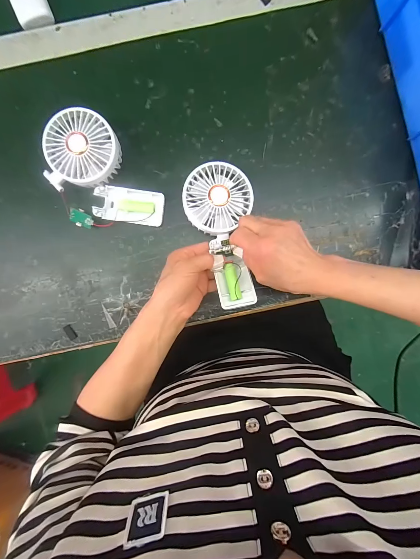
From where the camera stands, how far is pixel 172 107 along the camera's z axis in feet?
1.099

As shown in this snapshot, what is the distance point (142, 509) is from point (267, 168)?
1.260 feet

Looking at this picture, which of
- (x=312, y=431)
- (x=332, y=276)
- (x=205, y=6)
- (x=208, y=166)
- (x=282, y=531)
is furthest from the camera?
(x=205, y=6)

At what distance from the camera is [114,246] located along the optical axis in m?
0.343

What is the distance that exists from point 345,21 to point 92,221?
0.446 meters

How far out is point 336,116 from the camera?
0.340 metres

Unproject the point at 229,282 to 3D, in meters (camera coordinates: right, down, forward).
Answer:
(0.025, 0.003, 0.305)

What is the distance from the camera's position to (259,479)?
0.178m

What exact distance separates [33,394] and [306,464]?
126.7 cm

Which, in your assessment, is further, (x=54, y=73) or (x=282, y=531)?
(x=54, y=73)

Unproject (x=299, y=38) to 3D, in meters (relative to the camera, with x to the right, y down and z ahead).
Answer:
(0.123, -0.332, 0.335)

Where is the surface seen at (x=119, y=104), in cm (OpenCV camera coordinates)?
(-12.5, -24.1, 33.4)

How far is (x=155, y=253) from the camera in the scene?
0.347 metres

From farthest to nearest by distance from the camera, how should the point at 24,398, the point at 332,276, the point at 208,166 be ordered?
the point at 24,398 → the point at 208,166 → the point at 332,276

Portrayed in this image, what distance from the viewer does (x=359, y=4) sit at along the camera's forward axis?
337mm

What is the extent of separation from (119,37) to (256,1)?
19.2 cm

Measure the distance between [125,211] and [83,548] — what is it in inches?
12.57

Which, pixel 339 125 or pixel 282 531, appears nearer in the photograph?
pixel 282 531

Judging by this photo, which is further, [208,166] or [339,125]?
[339,125]

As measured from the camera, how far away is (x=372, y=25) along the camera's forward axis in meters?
0.337

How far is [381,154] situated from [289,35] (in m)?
0.207

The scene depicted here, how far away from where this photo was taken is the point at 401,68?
1.046 ft

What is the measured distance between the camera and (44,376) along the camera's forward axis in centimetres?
109.0
